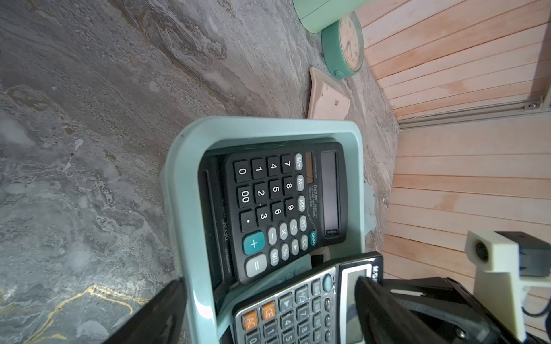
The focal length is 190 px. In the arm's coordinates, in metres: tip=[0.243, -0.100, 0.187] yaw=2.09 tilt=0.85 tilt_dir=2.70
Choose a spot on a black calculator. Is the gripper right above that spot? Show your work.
Black calculator: at (274, 195)
Where the gripper would land: (206, 244)
Offset right in the picture: about 0.064 m
Offset up in the picture: about 0.030 m
Picture right, in the arm's axes = (cos(yaw), sin(yaw)) = (cos(2.09), sin(2.09)) = (-0.496, 0.868)
Picture up, in the arm's axes = (-sin(yaw), cos(yaw)) = (-0.868, -0.496)
Move = offset right * picture right + offset up * picture up = 0.064 * (-0.496, 0.868) + 0.030 * (-0.868, -0.496) = (-0.058, 0.041) m
New position = tip + move = (0.243, -0.100) + (-0.058, 0.041) = (0.185, -0.059) m
Distance to move = sqrt((-0.058)^2 + 0.041^2) = 0.071 m
Lined up (within 0.02 m)? 0.071 >= 0.02, so no
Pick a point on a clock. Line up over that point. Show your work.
Clock: at (341, 35)
Where the gripper would land: (206, 244)
Offset right in the picture: about 0.306 m
Offset up in the picture: about 0.304 m
Picture right, in the arm's axes = (cos(yaw), sin(yaw)) = (cos(2.09), sin(2.09)) = (-0.496, 0.868)
Picture up, in the arm's axes = (-sin(yaw), cos(yaw)) = (-0.868, -0.496)
Move = offset right * picture right + offset up * picture up = 0.306 * (-0.496, 0.868) + 0.304 * (-0.868, -0.496) = (-0.416, 0.115) m
New position = tip + move = (0.243, -0.100) + (-0.416, 0.115) = (-0.173, 0.015) m
Distance to move = sqrt((-0.416)^2 + 0.115^2) = 0.432 m
Lined up already (within 0.02 m)? 0.432 >= 0.02, so no
